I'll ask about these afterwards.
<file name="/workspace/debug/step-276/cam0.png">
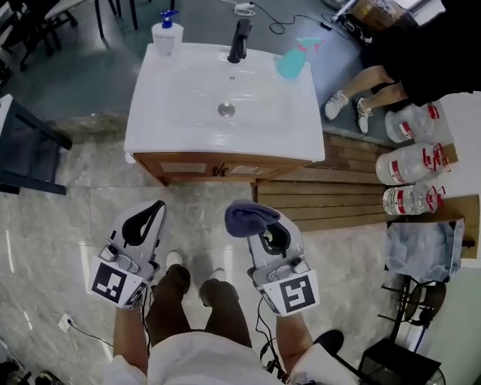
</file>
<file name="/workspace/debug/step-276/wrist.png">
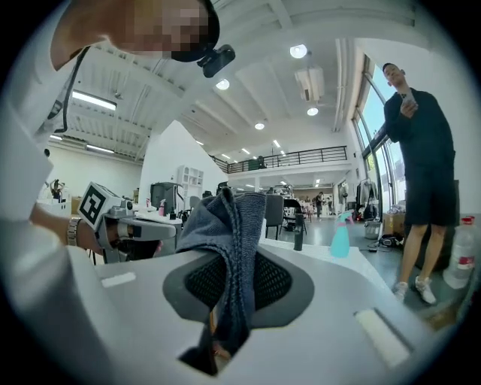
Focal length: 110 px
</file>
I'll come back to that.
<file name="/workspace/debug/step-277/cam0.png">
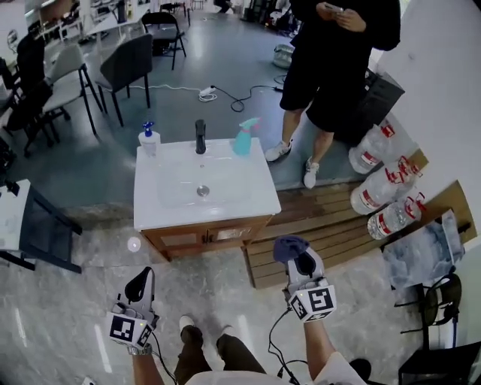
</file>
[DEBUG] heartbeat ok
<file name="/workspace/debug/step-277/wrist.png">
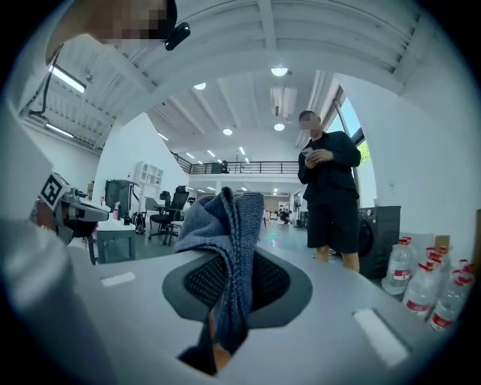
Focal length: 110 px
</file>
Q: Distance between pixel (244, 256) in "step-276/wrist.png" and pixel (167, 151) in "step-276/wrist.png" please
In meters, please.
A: roughly 4.35 meters
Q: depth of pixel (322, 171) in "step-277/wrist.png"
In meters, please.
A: roughly 0.78 meters
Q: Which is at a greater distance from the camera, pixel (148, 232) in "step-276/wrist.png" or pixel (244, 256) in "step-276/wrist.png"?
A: pixel (148, 232) in "step-276/wrist.png"
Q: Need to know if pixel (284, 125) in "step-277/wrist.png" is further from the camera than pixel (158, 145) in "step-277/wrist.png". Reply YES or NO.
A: YES
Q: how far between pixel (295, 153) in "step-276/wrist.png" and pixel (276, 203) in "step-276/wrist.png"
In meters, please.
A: roughly 5.58 meters
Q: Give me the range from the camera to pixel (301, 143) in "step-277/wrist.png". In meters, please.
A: roughly 5.82 meters
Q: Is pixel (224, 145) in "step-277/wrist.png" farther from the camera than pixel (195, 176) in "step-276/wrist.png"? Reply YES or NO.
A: YES
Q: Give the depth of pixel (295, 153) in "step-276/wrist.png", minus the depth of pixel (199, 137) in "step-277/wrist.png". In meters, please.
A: -1.75 meters
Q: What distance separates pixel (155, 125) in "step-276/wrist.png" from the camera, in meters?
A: roughly 2.40 meters
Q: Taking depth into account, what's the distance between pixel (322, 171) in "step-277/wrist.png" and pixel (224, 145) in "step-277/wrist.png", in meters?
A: roughly 7.38 meters
